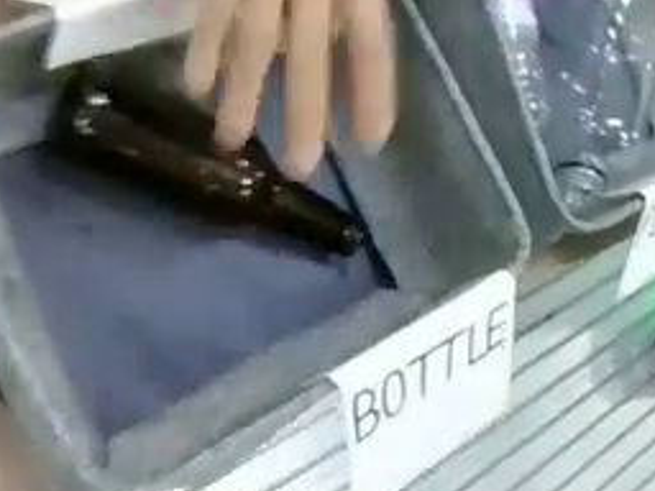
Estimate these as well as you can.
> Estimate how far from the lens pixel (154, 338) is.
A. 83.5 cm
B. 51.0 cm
B
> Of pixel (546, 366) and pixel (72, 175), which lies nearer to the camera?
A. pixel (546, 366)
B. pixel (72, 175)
B
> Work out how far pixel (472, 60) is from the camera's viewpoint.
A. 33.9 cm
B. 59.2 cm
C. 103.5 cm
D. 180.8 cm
B
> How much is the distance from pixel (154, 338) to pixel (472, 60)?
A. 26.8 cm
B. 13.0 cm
A
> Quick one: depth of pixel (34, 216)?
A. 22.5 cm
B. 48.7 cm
B
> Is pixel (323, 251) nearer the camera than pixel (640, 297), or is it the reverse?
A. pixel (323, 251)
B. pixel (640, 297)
A
